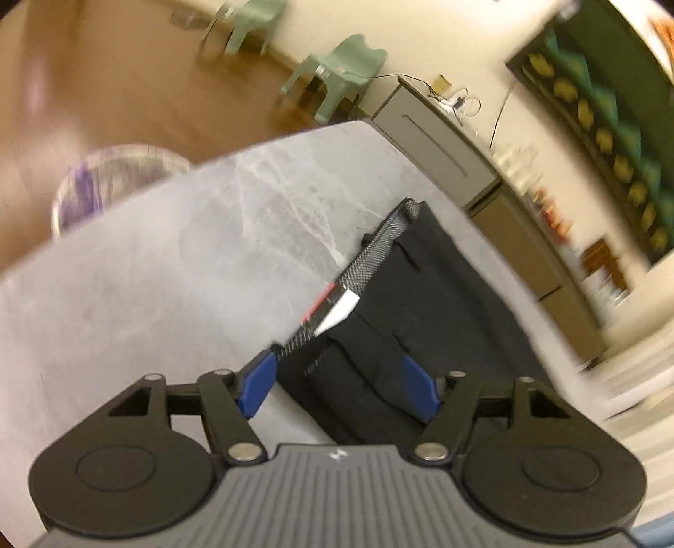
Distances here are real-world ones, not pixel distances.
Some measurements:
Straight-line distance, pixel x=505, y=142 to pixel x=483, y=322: 1.29 m.
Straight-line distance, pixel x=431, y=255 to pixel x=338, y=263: 0.13 m.
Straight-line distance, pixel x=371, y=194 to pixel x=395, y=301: 0.16 m.
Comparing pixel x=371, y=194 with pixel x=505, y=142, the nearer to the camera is pixel x=371, y=194.
